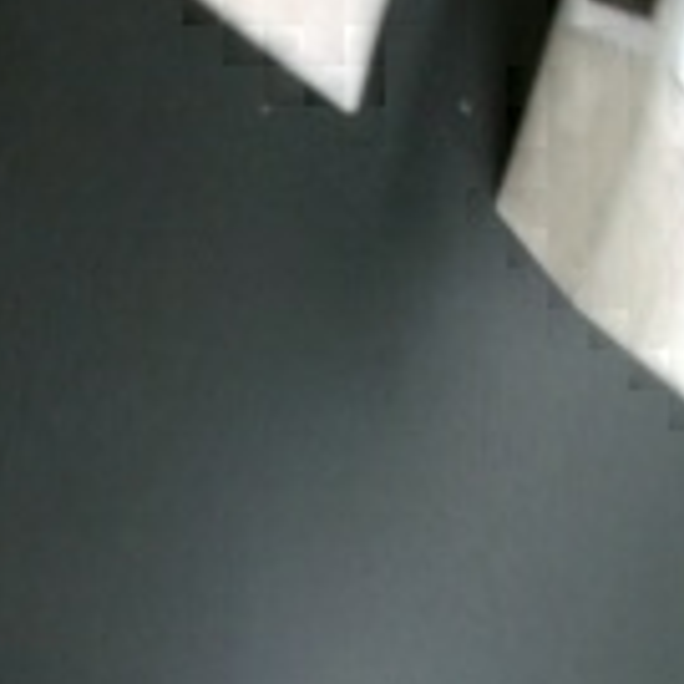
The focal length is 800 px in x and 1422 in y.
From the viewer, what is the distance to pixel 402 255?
12.7 centimetres

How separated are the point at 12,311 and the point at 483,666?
86 mm

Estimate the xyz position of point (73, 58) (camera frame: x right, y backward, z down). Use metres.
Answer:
(-0.038, -0.114, -0.023)

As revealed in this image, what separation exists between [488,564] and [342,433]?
0.099 feet

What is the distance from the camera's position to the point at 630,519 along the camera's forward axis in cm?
14.3

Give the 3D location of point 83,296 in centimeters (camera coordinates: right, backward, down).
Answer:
(-3.9, -12.0, -0.4)

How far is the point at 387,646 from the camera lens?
13.9 centimetres

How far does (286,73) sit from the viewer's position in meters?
0.119

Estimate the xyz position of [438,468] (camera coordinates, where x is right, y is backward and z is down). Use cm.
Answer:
(1.6, -13.5, 1.2)

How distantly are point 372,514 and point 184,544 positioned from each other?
31 millimetres

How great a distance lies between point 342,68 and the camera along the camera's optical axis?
0.092 metres

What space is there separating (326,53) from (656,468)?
0.082 metres

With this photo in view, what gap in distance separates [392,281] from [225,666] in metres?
0.047

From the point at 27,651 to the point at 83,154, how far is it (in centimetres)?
4.7

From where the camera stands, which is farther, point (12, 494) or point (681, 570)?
point (681, 570)

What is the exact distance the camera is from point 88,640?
0.130 meters

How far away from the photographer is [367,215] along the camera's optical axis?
125 millimetres

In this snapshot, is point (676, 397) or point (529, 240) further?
point (676, 397)

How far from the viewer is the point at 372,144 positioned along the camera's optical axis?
0.405ft

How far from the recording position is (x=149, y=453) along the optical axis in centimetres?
12.6
